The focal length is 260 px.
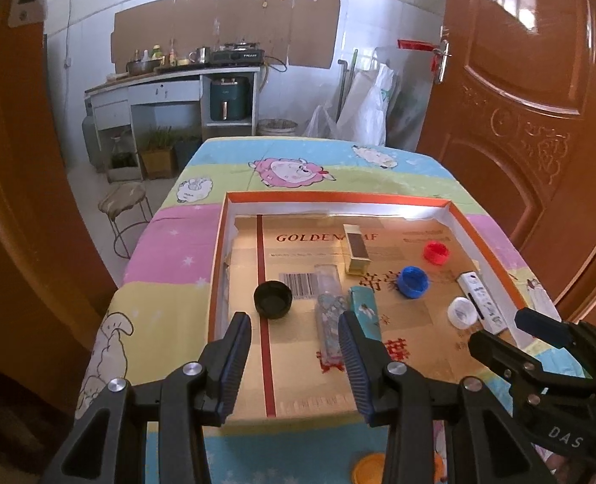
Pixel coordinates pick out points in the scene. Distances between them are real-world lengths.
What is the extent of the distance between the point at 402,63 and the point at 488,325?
1.936m

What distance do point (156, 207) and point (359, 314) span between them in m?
1.518

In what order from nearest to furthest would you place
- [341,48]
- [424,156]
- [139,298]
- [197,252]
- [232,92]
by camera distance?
[139,298], [197,252], [424,156], [232,92], [341,48]

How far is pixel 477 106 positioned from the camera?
608mm

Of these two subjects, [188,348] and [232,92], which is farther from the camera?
[232,92]

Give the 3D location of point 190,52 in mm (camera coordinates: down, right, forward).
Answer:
(-1441, -806, 1464)

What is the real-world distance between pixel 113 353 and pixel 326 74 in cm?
207.7

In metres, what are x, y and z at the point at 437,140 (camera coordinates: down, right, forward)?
(-0.394, 0.538, 0.852)

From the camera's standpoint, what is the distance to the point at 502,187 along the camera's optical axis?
0.567 m

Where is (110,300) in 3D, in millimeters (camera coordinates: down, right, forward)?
(54, -178, 197)

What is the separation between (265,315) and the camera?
19.6 cm

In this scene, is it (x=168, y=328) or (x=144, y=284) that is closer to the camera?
(x=168, y=328)

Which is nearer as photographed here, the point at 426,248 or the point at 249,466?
the point at 249,466

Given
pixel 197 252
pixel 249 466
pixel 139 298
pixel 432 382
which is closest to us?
pixel 432 382

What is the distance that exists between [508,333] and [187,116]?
1985 mm

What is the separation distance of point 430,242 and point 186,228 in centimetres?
27.4

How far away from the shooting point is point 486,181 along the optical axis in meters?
0.630

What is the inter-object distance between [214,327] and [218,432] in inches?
2.95

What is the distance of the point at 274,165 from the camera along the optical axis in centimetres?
42.2

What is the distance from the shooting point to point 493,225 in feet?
1.194

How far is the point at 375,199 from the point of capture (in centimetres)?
30.8

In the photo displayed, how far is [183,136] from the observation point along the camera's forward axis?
5.372ft

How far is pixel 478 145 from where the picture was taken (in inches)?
25.33
